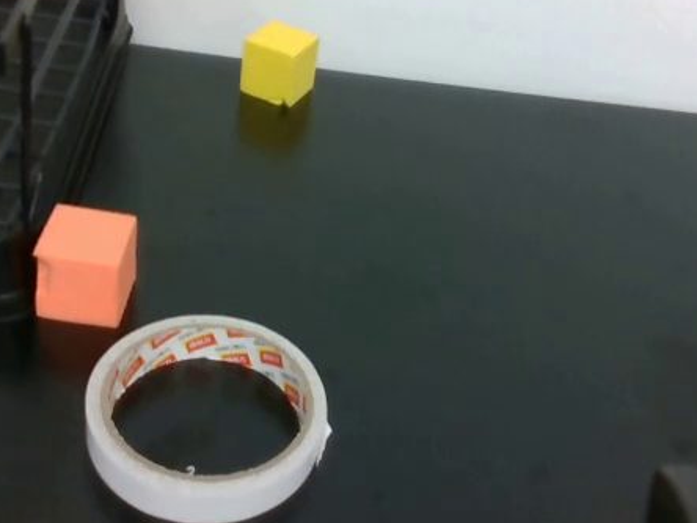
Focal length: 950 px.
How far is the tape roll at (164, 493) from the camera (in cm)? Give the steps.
True span ~ 9.2 cm
Opposite edges: (87, 420), (325, 420)
Span in the image = 325 - 87 = 238 px
Depth = focal length * true span / span in the image = 950 * 9.2 / 238 = 36.7 cm
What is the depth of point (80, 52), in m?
0.57
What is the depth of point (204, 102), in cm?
59.3
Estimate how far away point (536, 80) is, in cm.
69.1
